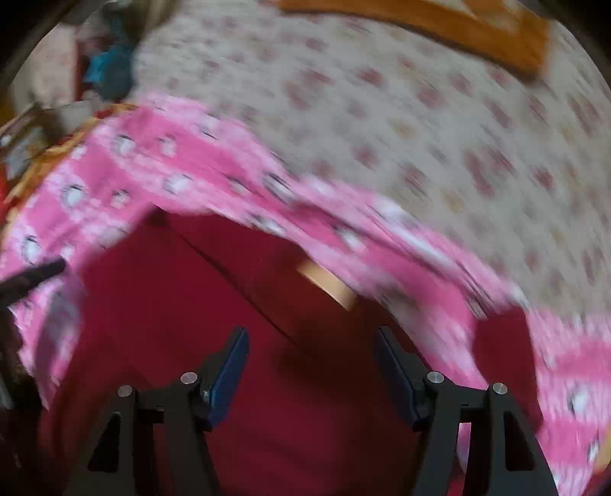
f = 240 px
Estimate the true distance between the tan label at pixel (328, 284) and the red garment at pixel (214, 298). 4.4 inches.
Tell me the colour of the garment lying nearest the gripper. The garment is dark red.
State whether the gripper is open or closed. It is open.
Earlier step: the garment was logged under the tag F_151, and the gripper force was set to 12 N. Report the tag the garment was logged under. F_151
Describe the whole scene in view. A dark red garment with a small tan patch lies on a pink printed blanket, with a pale floral fabric behind it. Two black gripper fingers reach in from the bottom of the view. Some cluttered items are at the upper left, and an orange-brown item is at the top.
